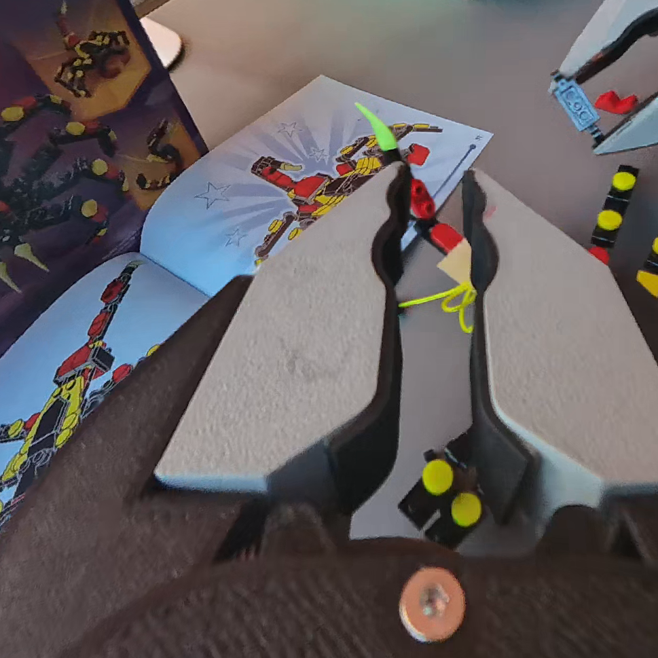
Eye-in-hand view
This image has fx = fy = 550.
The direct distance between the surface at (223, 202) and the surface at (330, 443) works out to 180 mm.
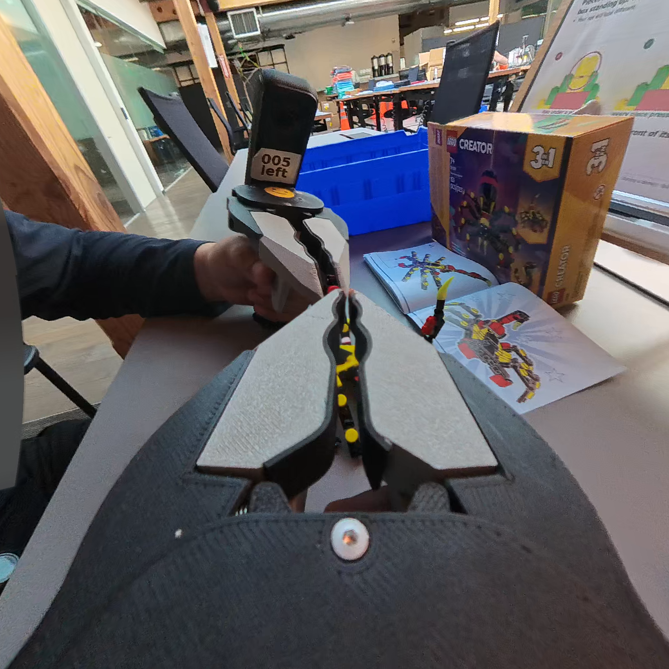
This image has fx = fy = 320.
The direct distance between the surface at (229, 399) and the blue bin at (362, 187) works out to 414 mm.
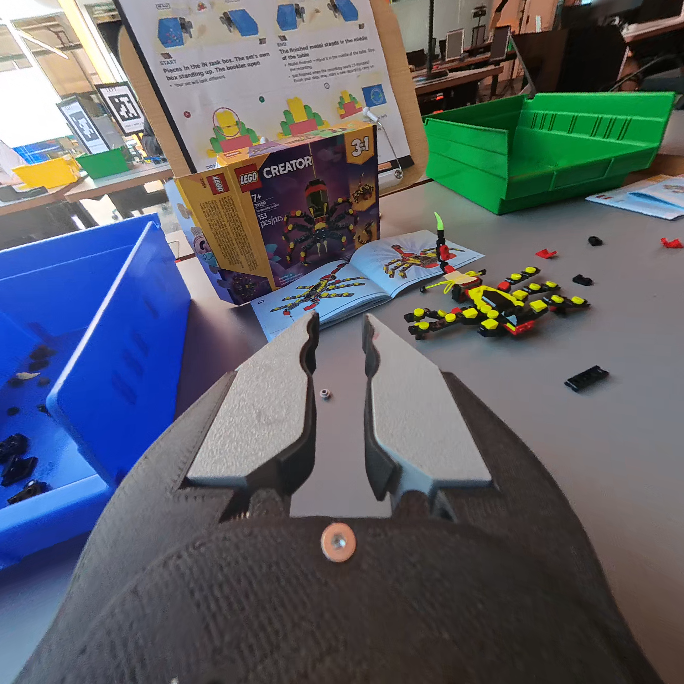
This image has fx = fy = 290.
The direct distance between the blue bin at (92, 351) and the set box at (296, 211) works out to 227 mm.
